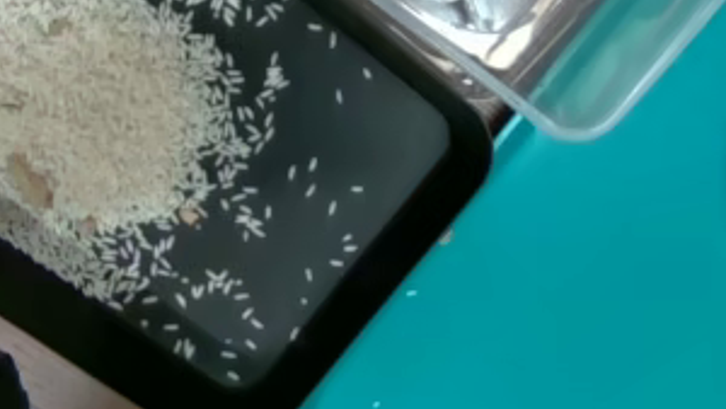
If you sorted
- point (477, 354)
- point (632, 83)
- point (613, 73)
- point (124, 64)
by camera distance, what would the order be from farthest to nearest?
point (477, 354) > point (124, 64) > point (613, 73) > point (632, 83)

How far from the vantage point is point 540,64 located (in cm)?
35.1

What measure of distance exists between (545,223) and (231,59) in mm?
168

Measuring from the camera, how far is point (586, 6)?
0.346 metres

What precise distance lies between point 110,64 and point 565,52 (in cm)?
20.2

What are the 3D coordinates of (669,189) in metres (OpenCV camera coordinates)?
(0.151, -0.007, 0.381)

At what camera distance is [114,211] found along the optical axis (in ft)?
1.181

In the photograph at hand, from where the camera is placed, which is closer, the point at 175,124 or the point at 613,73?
the point at 613,73

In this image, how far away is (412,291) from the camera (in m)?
0.383

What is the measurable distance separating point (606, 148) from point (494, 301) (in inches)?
3.60

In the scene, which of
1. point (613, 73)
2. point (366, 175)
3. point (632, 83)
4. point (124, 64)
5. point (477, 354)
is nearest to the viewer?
point (632, 83)

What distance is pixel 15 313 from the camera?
364mm

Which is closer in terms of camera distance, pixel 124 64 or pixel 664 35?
pixel 664 35

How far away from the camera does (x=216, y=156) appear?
1.176 feet

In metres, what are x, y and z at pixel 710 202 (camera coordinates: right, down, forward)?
(0.173, -0.001, 0.385)

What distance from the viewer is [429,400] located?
39.8cm

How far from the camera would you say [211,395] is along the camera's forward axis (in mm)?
387

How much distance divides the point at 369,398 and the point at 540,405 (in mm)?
87

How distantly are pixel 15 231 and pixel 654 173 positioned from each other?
0.979ft

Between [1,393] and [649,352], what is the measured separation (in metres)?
0.364

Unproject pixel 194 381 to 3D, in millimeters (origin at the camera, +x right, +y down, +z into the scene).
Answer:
(-78, 82, 385)

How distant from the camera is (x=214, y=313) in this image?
0.378m

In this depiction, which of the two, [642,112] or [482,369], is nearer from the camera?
[642,112]
